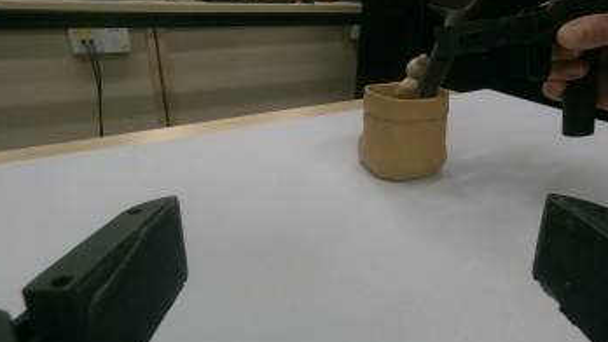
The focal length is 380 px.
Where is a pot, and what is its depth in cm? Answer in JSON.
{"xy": [402, 133], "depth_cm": 32.7}
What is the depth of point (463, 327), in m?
0.205
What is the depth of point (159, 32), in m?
1.308
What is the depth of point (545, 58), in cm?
29.3
